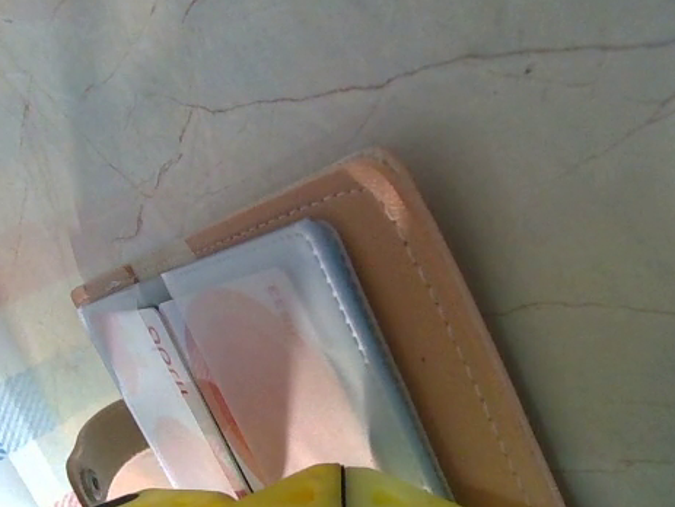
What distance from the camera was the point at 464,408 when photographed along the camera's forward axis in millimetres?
77

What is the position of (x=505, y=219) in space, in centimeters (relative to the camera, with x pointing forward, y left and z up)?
(6.9, -2.0, 0.4)

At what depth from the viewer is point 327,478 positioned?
0.271 ft

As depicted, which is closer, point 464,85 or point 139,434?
point 464,85

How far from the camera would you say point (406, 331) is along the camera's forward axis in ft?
0.25

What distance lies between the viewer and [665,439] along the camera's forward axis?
6.6 cm

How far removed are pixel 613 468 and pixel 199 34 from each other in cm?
8.9

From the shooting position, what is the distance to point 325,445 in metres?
0.10

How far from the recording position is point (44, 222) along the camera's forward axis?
0.629 ft

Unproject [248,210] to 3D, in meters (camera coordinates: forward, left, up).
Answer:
(0.092, 0.014, 0.007)

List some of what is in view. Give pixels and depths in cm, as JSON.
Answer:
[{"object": "card", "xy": [261, 369], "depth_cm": 10.2}]

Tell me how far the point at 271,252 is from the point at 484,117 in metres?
0.04

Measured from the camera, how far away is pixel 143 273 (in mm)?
144

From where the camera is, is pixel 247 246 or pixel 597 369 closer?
pixel 597 369

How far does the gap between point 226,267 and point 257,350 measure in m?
0.02

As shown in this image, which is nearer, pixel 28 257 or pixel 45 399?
pixel 28 257

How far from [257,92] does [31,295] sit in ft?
0.67

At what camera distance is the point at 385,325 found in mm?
78
